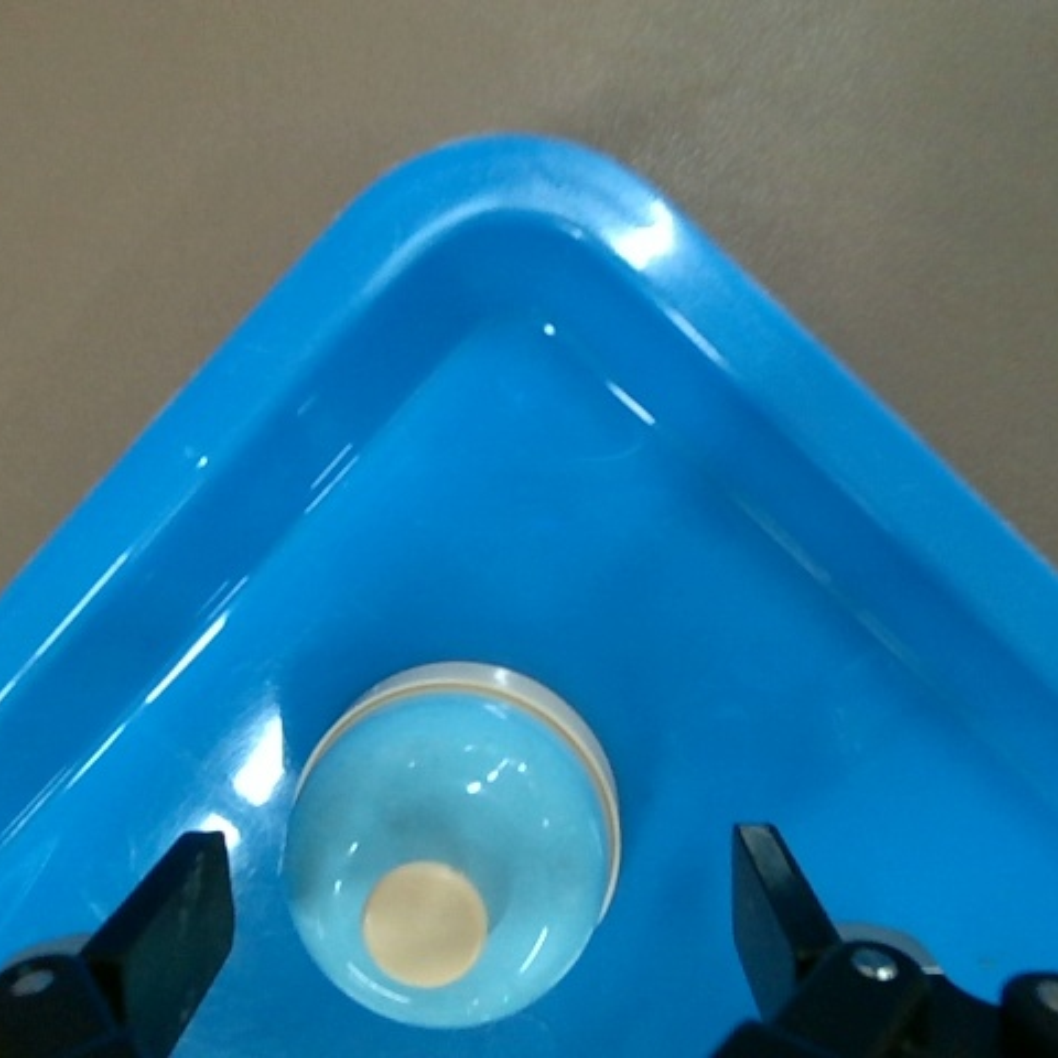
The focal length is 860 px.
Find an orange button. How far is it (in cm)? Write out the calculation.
Pixel: (424, 924)
Endpoints: (369, 895), (479, 951)
Apparent size = √((479 − 369)² + (951 − 895)²) = 123 px
Actual size ≈ 1.9 cm
Depth = focal length × actual size ÷ apparent size = 860 × 1.9 ÷ 123 = 13.3 cm
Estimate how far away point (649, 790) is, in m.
0.174
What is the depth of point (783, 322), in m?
0.140
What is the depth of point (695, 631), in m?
0.171
